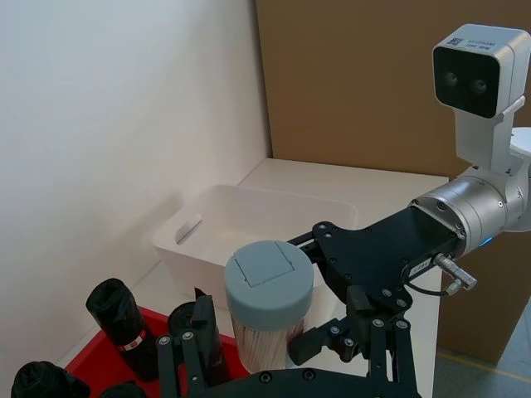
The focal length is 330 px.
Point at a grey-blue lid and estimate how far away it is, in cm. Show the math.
Location: (270, 273)
Edge pixels: (269, 240), (269, 330)
Size in the image = 330 - 240 = 90 px
Actual size ≈ 4.9 cm
Distance from the camera = focal length · actual size / size in the image = 330 · 4.9 / 90 = 18.0 cm
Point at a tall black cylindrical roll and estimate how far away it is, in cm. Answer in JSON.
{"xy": [111, 304], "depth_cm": 34.9}
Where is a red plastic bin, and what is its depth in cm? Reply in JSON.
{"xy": [98, 365], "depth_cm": 41.8}
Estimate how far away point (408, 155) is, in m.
0.80
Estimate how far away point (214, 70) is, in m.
0.71
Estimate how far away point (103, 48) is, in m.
0.47
